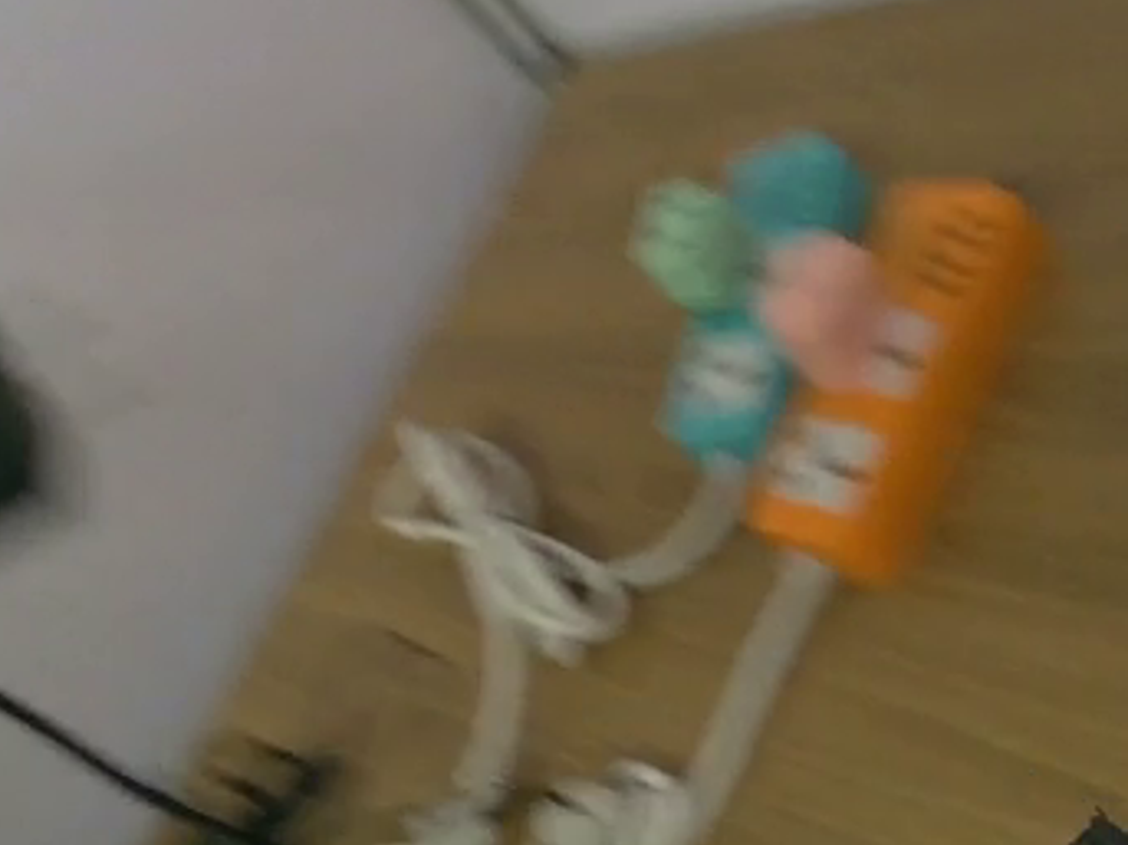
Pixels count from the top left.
Operator: Which way does the orange power strip have to go in the picture to reach the pink plug? Up or down?
Robot: up
Operator: Does the pink plug have a width above 60 millimeters?
Robot: nope
Operator: camera fixed. does the orange power strip move left or right to get centred horizontally?
Robot: left
